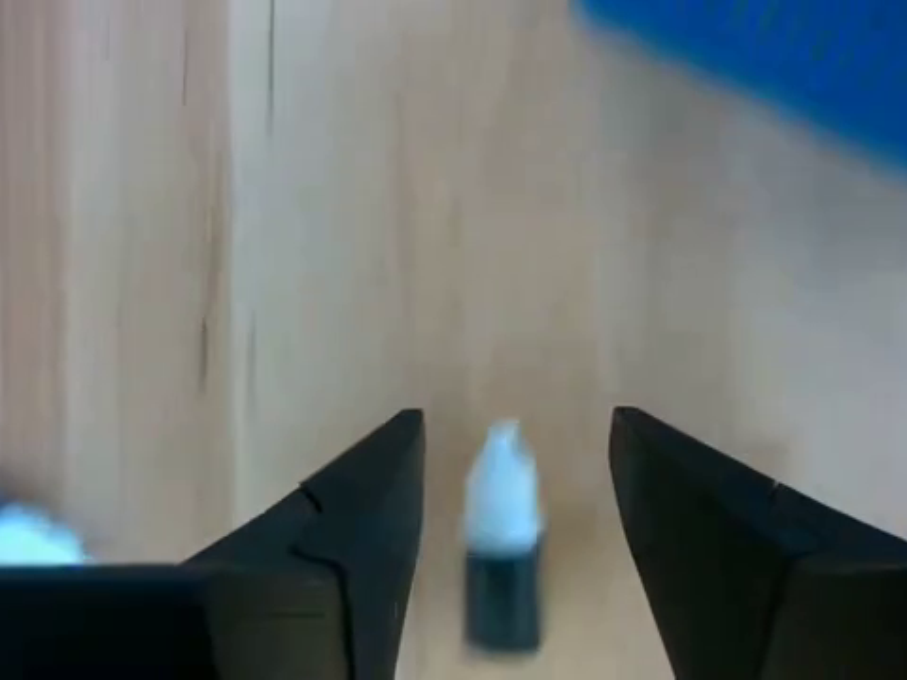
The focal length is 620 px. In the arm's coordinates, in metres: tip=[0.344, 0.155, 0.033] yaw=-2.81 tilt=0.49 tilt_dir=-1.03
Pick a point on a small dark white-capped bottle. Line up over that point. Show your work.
Small dark white-capped bottle: at (503, 518)
Where the gripper would land: (534, 431)
Offset right in the picture ≈ -0.006 m
Offset up in the picture ≈ -0.018 m
Picture right, in the arm's axes = (cos(yaw), sin(yaw)) = (cos(-2.81), sin(-2.81)) = (-0.946, -0.326)
Picture up, in the arm's axes = (-sin(yaw), cos(yaw)) = (0.326, -0.946)
Move = offset right × picture right + offset up × picture up = -0.006 × (-0.946, -0.326) + (-0.018) × (0.326, -0.946) = (0.000, 0.019) m
Target = tip + move = (0.344, 0.155) + (0.000, 0.019) = (0.344, 0.174) m
Distance to move = √(0.000² + 0.019²) = 0.019 m
Lined up already (within 0.02 m)? 0.019 < 0.02, so yes
